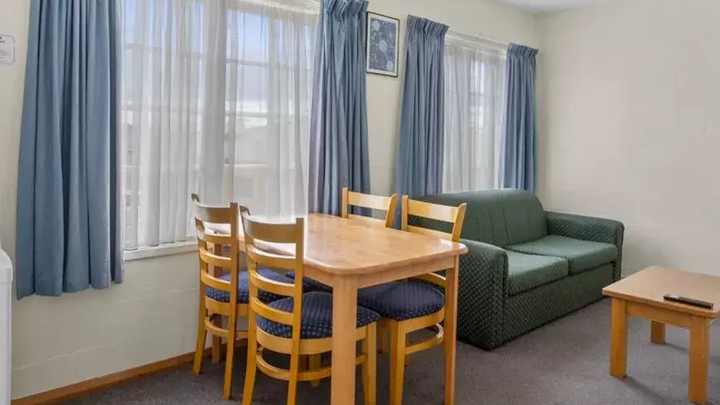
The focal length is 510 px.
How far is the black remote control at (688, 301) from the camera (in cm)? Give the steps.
Edges: (663, 296), (713, 306)
Actual size parallel to the image plane ≈ 26.2 cm
Size in pixels = √((713 - 663)² + (306 - 296)²) = 51 px
Distance = focal length · actual size / size in pixels = 510 · 26.2 / 51 = 262.0 cm
